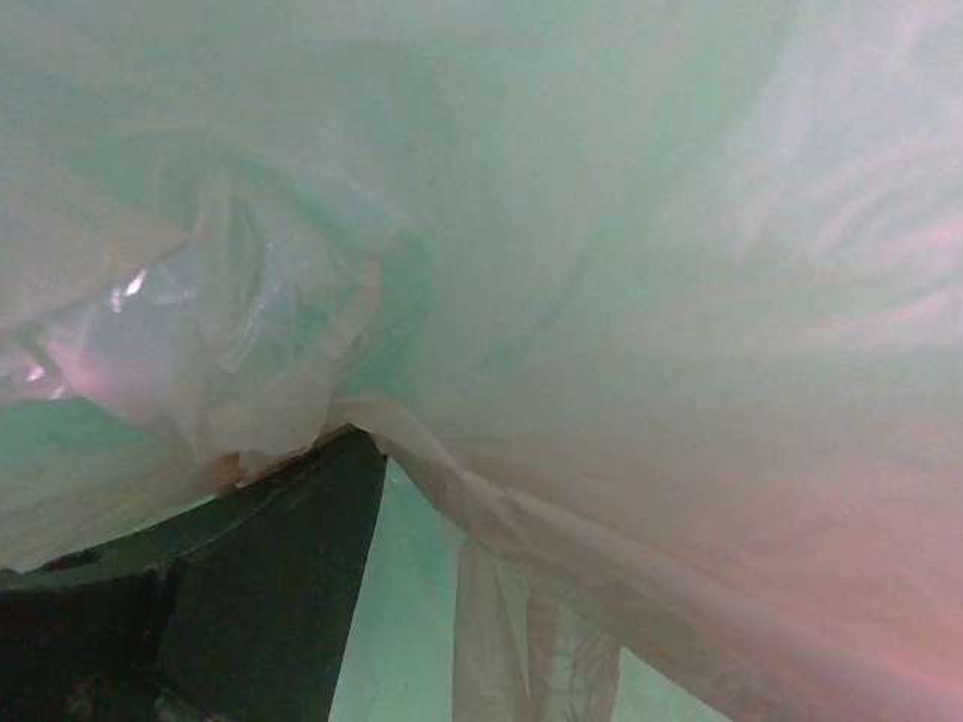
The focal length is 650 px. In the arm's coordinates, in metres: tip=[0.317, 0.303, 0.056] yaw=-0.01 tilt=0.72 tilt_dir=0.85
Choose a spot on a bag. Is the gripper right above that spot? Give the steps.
Bag: at (769, 300)
Going straight down, the gripper lands at: (554, 436)
Gap right in the picture ≈ 0.048 m
Gap up in the picture ≈ 0.029 m
Picture right, in the arm's axes = (cos(yaw), sin(yaw)) = (cos(-0.01), sin(-0.01)) = (1.000, -0.010)
Picture up, in the arm's axes = (-sin(yaw), cos(yaw)) = (0.010, 1.000)
Move = gap right × picture right + gap up × picture up = 0.048 × (1.000, -0.010) + 0.029 × (0.010, 1.000) = (0.048, 0.029) m
New position = tip + move = (0.317, 0.303) + (0.048, 0.029) = (0.365, 0.332) m
Distance to move = √(0.048² + 0.029²) = 0.056 m
Lined up (within 0.02 m)? 0.056 ≥ 0.02, so no
